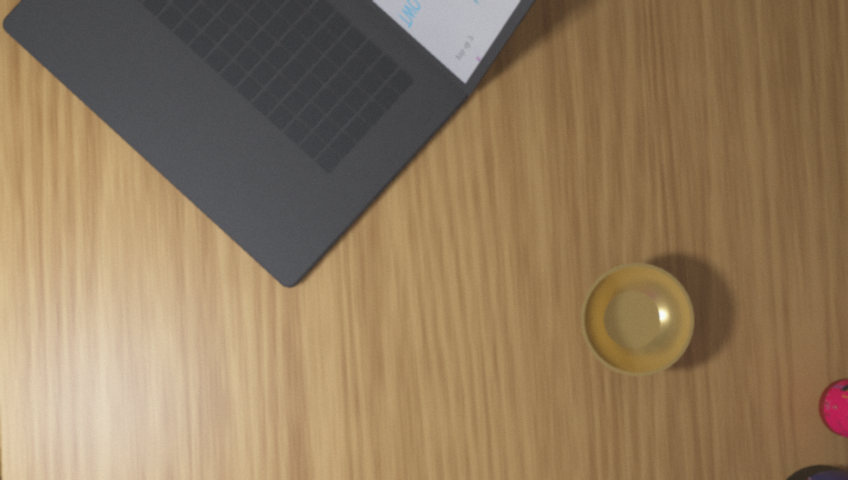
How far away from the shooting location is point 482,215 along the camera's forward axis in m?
1.076

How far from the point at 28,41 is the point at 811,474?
776 millimetres

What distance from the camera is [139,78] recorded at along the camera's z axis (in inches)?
42.29

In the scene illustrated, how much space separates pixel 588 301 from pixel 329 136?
10.54 inches

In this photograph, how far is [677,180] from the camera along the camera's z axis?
3.533ft

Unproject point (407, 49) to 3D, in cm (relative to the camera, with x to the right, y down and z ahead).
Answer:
(-1.5, -16.8, 107.4)

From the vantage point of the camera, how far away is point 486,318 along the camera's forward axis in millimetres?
1070

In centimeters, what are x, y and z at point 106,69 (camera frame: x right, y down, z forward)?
(-28.1, -15.1, 107.5)

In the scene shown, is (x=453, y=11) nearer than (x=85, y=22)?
Yes

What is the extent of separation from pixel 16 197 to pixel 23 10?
16.6cm

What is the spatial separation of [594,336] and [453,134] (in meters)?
0.217

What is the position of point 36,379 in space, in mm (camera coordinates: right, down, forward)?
(-341, 123, 1069)

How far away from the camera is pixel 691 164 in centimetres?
107.8

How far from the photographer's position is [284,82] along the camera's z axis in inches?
42.20

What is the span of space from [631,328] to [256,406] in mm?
336

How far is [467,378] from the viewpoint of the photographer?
3.499 feet

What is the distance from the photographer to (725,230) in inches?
42.27

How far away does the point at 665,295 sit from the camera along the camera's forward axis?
3.473 feet

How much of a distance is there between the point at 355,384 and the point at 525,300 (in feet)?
0.547
